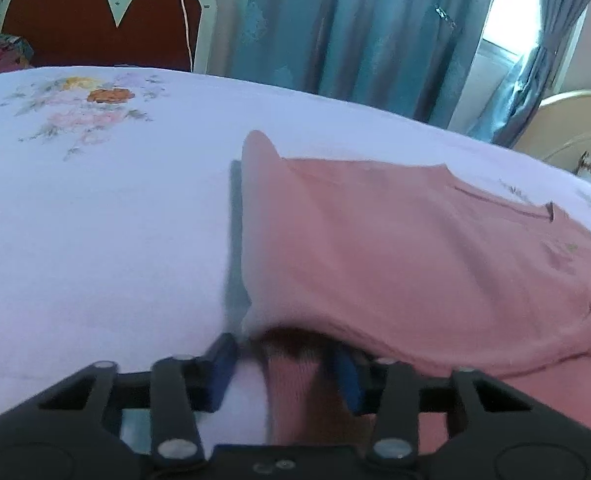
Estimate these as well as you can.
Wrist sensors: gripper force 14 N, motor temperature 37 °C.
**Question:** How far is the red scalloped headboard near (89, 19) away from the pink shirt near (418, 259)? No need to be exact.
**Answer:** 1500 mm.

**Question:** Range to the pink shirt near (418, 259)? No need to be exact.
**Answer:** 210 mm.

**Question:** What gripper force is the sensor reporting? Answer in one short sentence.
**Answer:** The gripper force is 14 N.

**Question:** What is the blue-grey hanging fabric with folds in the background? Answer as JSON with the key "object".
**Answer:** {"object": "curtain"}

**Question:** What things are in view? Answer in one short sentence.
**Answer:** A pink garment on a pale floral sheet, blue-grey curtains, a window and a black gripper are in view.

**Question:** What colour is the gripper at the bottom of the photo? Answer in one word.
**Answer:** Black

**Question:** Is the white floral sheet near (50, 220) out past 400 mm from the camera? Return a boolean.
**Answer:** False

